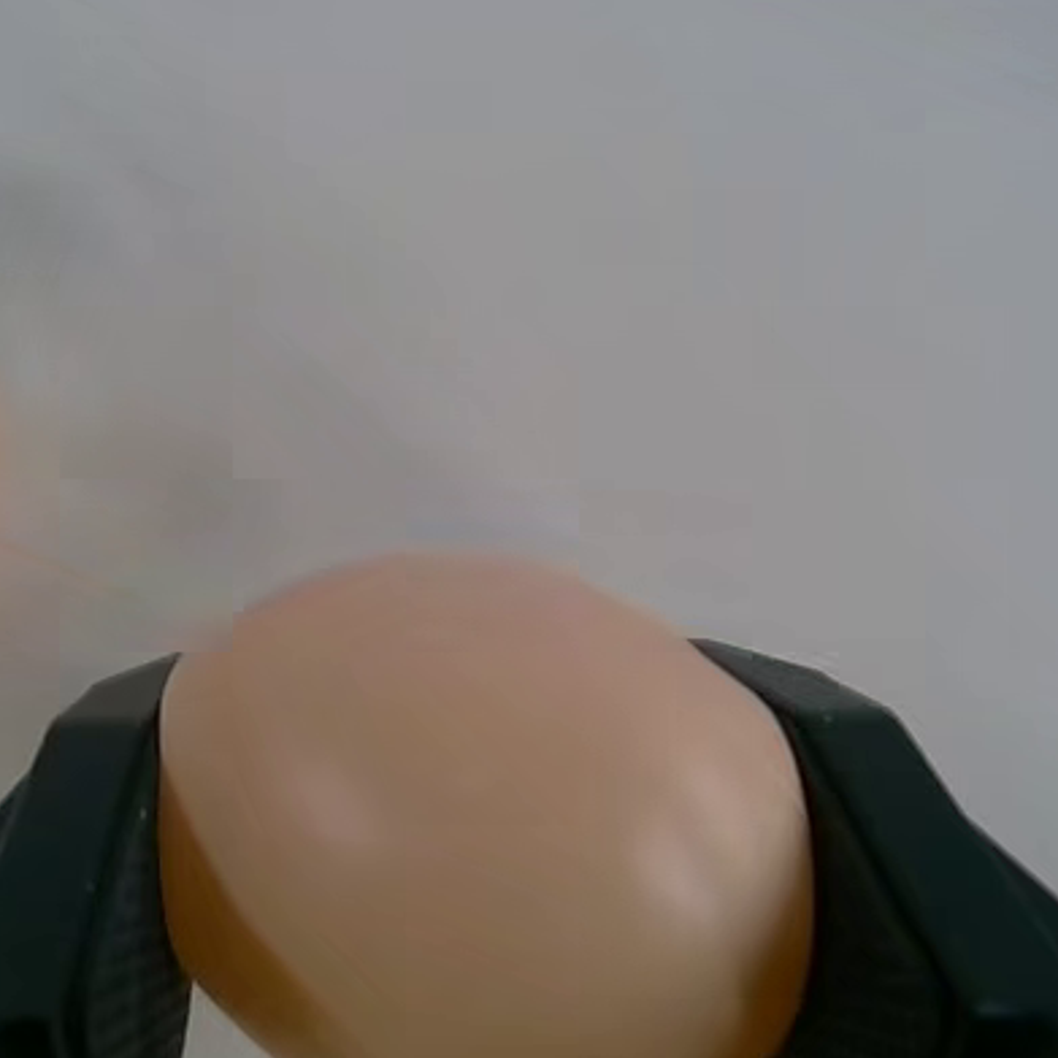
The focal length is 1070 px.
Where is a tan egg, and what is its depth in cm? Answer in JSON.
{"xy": [488, 832], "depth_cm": 6.7}
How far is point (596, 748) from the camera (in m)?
0.069
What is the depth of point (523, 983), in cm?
6.5
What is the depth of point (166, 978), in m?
0.072
